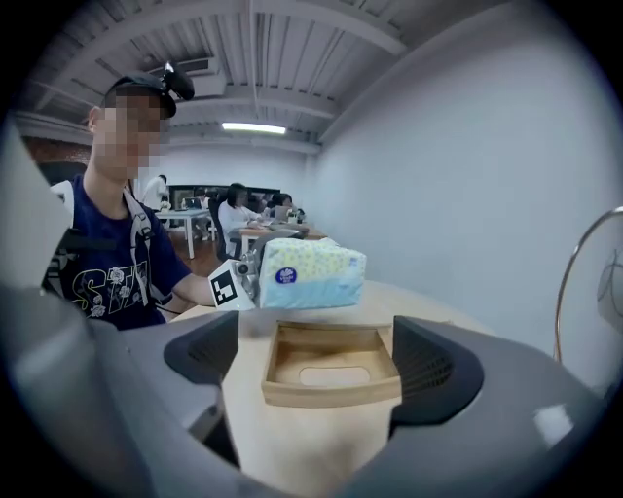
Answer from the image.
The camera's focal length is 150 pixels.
> Give me the difference in range between the spot at pixel <275, 152> and the lifted pack @ <311, 275>, the first being farther. Give it in metres. Just the number.
3.5
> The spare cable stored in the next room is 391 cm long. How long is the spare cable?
391 cm
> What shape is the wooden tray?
The wooden tray is rectangular.
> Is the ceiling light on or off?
It is on.
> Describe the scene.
A person in a dark blue top and a head-mounted device sits at a pale table, where a soft pack is held up beside a wooden tray. Dark gripper jaws frame the foreground. Other people sit at desks in the background of an office-like room.
